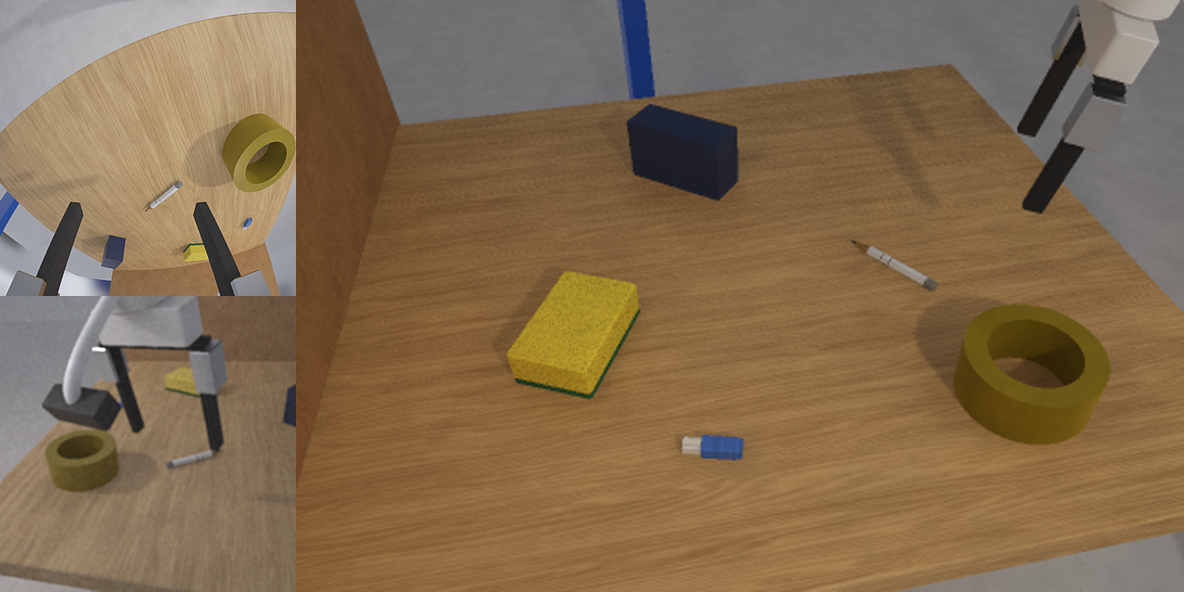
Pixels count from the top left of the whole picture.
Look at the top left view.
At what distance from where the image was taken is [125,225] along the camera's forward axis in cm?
35.6

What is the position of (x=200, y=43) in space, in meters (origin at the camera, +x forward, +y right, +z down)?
(0.150, 0.062, -0.120)

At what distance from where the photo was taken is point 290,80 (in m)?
0.16

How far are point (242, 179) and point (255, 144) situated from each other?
0.192ft

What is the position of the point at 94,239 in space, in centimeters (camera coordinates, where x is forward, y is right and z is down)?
(42.4, -16.3, 28.7)

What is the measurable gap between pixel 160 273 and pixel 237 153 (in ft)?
2.28

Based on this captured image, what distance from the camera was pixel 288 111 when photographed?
7.31 inches

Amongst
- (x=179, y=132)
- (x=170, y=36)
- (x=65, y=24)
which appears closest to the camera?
(x=170, y=36)

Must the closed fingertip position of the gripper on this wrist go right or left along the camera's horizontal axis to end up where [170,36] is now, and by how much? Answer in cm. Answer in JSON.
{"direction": "right", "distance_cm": 3.5}

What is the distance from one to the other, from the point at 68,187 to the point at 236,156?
30.1 centimetres

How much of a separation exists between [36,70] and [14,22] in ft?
1.25

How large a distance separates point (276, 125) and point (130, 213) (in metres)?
0.31

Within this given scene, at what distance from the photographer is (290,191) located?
1209mm

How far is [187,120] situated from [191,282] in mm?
687

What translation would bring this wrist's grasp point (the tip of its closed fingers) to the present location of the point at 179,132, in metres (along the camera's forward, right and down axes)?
(0.080, 0.052, -0.078)

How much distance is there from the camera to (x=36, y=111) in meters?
0.20

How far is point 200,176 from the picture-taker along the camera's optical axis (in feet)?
0.85

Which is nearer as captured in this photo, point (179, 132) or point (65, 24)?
point (179, 132)

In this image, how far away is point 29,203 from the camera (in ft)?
1.13

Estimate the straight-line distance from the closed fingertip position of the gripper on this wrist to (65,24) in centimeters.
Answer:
88.8

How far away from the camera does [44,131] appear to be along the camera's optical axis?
0.22 meters

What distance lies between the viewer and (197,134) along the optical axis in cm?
21.6

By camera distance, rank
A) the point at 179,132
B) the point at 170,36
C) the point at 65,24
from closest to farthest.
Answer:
the point at 170,36
the point at 179,132
the point at 65,24

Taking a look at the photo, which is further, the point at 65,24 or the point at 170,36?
the point at 65,24

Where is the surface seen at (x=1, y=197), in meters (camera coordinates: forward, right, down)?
(1.457, -2.002, 0.679)
